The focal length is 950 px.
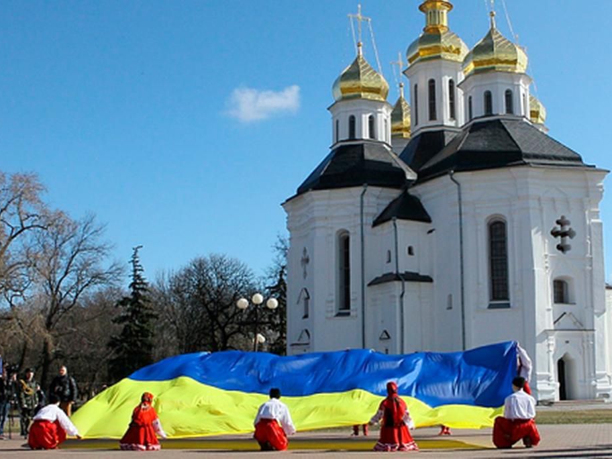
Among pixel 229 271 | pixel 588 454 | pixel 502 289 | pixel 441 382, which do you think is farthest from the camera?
pixel 229 271

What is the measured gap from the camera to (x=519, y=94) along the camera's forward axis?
45274mm

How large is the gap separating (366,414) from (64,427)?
5.55m

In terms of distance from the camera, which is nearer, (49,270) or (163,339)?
(49,270)

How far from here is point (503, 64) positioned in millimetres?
45503

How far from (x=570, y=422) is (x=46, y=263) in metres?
25.8

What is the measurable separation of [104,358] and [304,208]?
2037 cm

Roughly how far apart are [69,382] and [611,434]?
11.6 metres

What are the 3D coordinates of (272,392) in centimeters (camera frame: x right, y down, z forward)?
(-61, 294, 1705)

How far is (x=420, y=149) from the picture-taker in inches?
2014

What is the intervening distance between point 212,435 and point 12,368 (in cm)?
665

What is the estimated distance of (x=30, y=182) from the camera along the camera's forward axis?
140ft

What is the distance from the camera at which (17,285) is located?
1601 inches

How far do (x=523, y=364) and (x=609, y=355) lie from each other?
79.7ft

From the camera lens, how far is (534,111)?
5834 cm

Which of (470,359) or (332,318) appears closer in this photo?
(470,359)

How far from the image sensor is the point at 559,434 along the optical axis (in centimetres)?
2016

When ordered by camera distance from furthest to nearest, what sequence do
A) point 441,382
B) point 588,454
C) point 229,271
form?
point 229,271, point 441,382, point 588,454

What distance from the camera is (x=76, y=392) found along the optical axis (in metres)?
20.7

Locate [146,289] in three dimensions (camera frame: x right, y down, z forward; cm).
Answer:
(-935, 352, 5536)

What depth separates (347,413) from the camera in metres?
17.9

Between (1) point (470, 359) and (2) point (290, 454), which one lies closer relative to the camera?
(2) point (290, 454)

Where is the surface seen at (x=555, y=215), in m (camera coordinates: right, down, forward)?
(10.75, -0.59, 41.17)
